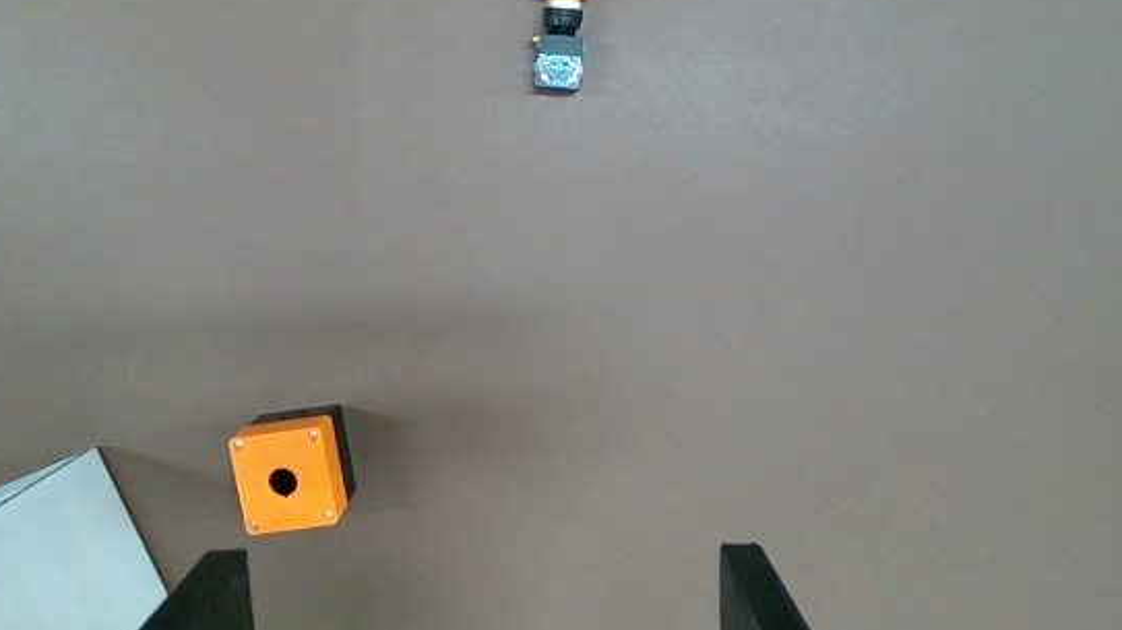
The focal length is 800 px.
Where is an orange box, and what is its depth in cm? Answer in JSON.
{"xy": [292, 463], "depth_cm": 60.3}
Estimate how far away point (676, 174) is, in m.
0.633
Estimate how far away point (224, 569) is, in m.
0.142
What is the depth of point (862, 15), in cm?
61.5
